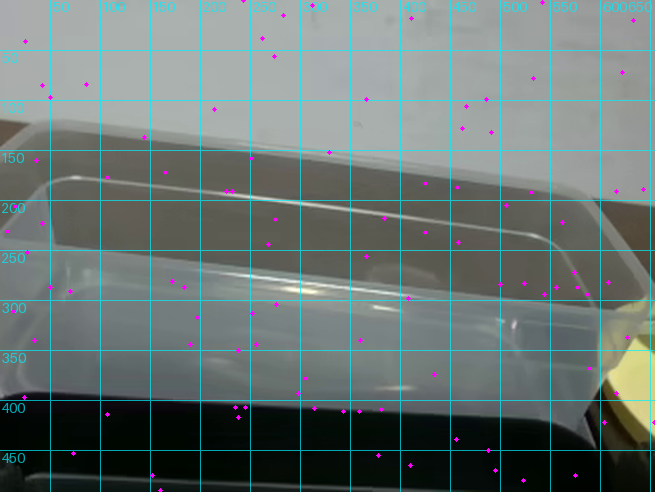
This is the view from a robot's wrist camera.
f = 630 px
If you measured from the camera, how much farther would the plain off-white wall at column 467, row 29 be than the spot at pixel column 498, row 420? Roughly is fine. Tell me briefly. Estimated 268 millimetres.
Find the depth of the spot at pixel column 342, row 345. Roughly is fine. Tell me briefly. Approximately 267 millimetres.
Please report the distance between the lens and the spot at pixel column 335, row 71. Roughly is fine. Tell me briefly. Its depth is about 571 millimetres.
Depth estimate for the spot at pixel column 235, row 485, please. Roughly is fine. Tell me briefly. It's 278 millimetres away.
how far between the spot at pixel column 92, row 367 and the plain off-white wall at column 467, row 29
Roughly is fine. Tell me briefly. About 428 millimetres apart.
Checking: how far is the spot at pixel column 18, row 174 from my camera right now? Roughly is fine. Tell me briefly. Its depth is about 320 millimetres.
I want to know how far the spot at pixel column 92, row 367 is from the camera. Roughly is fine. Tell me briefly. Estimated at 285 millimetres.
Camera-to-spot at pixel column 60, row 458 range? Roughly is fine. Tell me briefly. Maybe 266 millimetres.
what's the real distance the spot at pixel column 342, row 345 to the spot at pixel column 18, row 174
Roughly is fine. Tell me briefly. My estimate is 192 millimetres.
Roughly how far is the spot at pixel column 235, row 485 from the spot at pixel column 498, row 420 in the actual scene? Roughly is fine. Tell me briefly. About 122 millimetres, straight-line.
